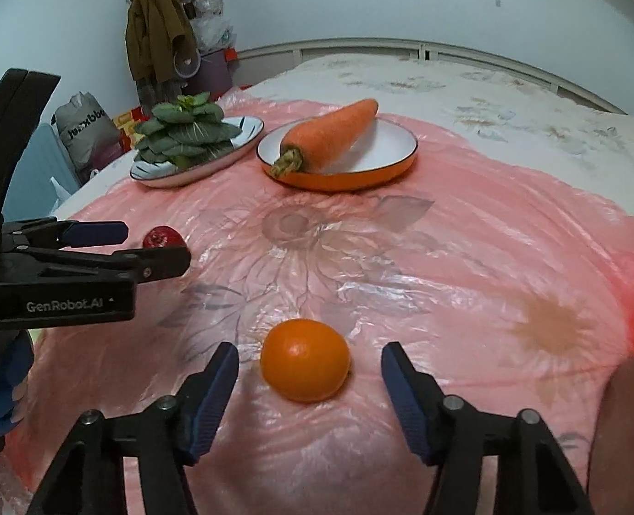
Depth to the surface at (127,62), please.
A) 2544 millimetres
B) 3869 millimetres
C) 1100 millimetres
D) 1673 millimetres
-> C
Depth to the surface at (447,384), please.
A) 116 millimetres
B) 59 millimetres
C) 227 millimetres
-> A
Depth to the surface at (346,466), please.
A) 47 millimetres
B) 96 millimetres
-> B
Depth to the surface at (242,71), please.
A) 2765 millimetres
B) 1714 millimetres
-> B
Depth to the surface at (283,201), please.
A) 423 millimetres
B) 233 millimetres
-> B
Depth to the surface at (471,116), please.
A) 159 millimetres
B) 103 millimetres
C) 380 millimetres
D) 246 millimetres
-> C
